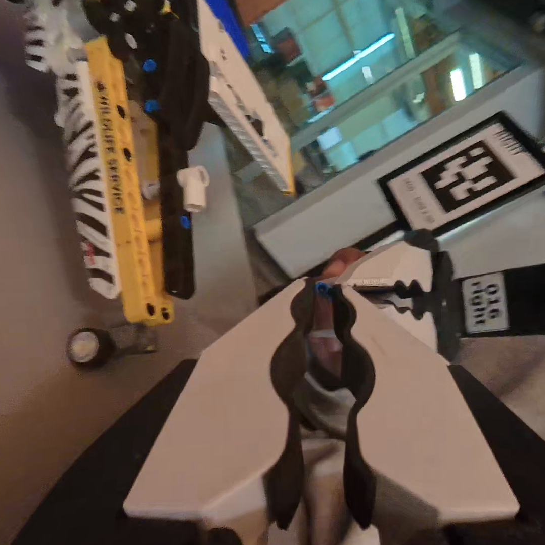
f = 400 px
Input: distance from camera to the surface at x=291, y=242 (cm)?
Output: Around 346.8 cm
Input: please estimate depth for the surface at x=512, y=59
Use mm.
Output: Around 3045 mm
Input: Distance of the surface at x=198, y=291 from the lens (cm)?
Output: Around 28.6 cm
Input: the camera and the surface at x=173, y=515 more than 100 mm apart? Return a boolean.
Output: False
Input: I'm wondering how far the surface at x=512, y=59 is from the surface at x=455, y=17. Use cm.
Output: Around 102.9 cm
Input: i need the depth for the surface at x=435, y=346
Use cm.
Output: Around 22.7 cm
